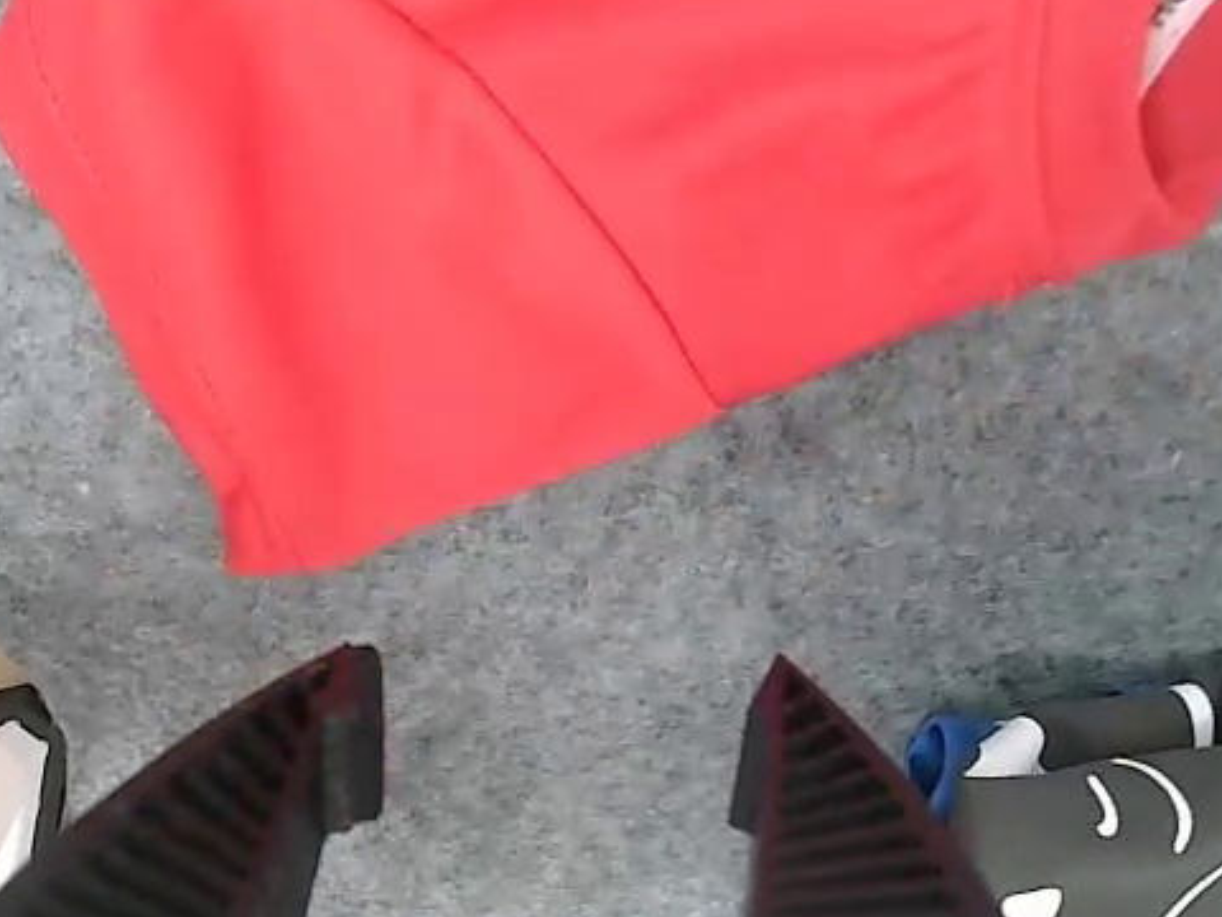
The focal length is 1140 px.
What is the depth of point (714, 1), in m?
0.186
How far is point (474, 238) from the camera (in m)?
0.202
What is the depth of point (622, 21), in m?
0.187
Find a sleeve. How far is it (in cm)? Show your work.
Position in the image: (360, 263)
Edges: (104, 305), (490, 96)
Size in the image = √((490 - 104)² + (305 - 96)²) = 439 px
True size ≈ 7.7 cm
Distance = focal length · true size / size in the image = 1140 · 7.7 / 439 = 20.0 cm
